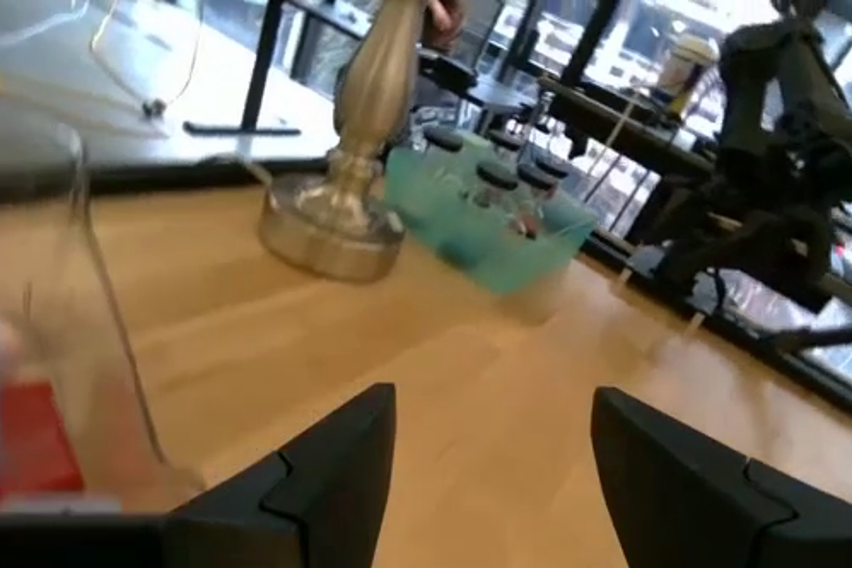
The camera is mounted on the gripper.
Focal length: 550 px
Measured at the fingertips, my distance to the red block is 0.212 meters.
